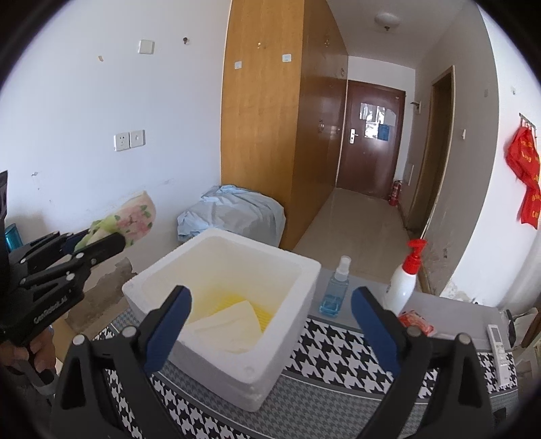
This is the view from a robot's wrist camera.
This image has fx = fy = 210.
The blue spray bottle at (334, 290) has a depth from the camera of 330 mm.
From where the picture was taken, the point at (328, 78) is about 1551 mm away.
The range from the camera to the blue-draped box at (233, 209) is 1270 mm.
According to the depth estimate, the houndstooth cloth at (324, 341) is 308 mm from the camera.
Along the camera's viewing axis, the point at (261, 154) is 1329 mm out.
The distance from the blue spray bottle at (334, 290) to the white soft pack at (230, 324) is 179 mm.
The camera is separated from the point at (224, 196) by 1419 mm.
